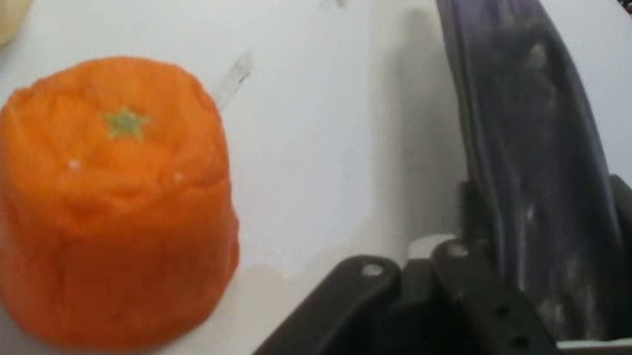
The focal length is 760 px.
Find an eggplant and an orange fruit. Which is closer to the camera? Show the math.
Eggplant: pixel (529, 156), depth ~ 17.4 cm
Orange fruit: pixel (115, 194), depth ~ 15.4 cm
Depths: 15.4 < 17.4
Answer: orange fruit
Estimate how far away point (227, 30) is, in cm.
26.5
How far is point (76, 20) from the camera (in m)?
0.252
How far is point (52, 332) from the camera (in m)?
0.168
